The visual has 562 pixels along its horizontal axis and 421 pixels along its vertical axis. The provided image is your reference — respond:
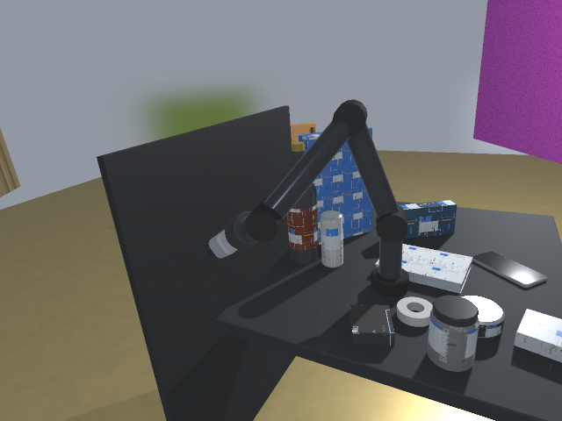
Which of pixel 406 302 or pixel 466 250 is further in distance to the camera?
pixel 466 250

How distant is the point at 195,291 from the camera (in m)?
1.023

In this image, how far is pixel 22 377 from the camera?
1.698m

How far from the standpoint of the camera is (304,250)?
36.52 inches

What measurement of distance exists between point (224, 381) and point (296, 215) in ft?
2.140

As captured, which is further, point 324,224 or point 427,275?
point 324,224

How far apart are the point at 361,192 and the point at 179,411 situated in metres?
0.782

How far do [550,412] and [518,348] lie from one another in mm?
125

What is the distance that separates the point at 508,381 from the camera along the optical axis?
1.844ft

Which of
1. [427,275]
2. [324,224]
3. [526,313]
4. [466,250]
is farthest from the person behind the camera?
[466,250]

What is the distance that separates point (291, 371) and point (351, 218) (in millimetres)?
884

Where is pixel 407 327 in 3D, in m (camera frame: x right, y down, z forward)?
(0.234, 0.218, 0.692)

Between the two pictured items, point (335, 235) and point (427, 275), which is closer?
point (427, 275)

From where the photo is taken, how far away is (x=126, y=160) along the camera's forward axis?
781 mm

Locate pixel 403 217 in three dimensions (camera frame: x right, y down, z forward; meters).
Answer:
(0.241, 0.013, 0.732)

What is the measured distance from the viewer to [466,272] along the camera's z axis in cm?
80.6

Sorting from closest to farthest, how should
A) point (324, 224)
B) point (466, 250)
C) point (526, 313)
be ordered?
point (526, 313) < point (324, 224) < point (466, 250)

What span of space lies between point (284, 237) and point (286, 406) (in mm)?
654

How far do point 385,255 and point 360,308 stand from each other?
12.7 centimetres

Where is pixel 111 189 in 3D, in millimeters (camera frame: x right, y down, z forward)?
(-345, -44, 759)

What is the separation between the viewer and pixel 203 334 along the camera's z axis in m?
1.074

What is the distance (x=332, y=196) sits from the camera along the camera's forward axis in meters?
1.001

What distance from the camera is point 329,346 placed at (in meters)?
0.662
